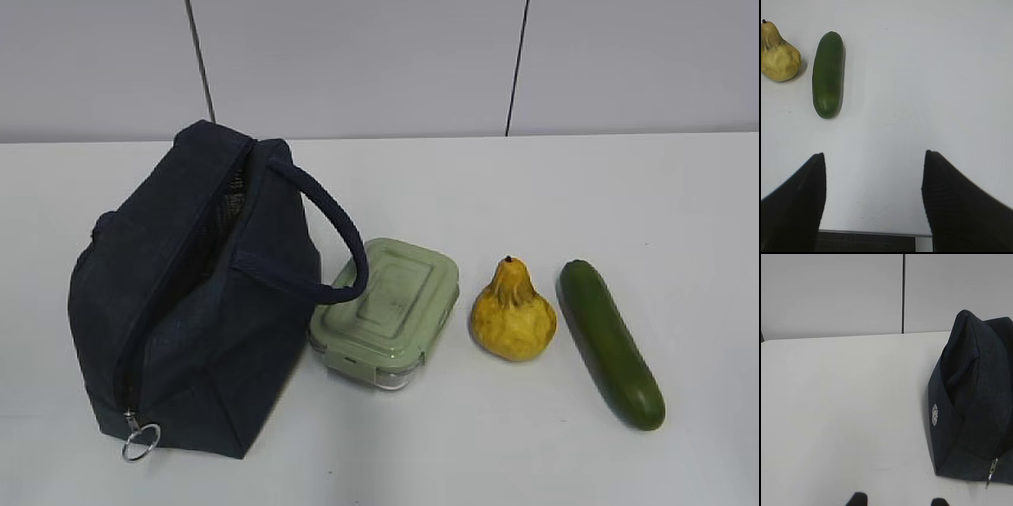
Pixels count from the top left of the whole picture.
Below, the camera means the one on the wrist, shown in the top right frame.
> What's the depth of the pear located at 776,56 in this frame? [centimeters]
Somewhere near 37.7 centimeters.
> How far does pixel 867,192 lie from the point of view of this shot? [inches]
Estimated at 12.9 inches.
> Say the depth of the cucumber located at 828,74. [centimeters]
Roughly 38.4 centimeters from the viewpoint.
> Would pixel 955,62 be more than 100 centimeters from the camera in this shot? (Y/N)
N
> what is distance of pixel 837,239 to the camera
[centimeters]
30.5 centimeters, roughly.
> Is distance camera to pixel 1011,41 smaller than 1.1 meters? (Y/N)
Y
